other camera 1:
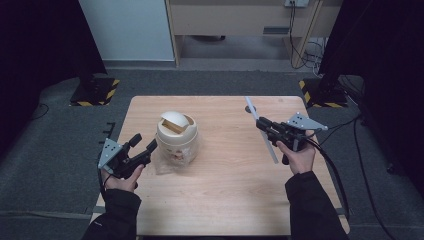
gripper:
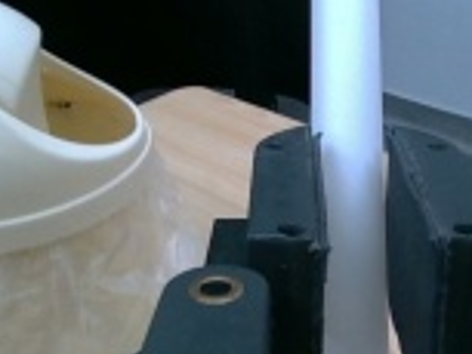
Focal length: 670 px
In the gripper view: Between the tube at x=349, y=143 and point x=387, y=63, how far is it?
about 177.6 cm
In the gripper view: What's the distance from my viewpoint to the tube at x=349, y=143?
about 10.5 cm
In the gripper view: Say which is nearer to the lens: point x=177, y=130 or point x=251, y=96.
point x=177, y=130
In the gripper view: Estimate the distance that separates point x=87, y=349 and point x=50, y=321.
about 2.3 cm
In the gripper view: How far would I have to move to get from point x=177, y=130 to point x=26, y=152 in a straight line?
about 36.5 cm
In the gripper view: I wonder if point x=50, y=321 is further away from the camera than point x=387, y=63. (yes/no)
no
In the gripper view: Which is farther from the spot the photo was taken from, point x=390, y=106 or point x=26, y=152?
point x=390, y=106
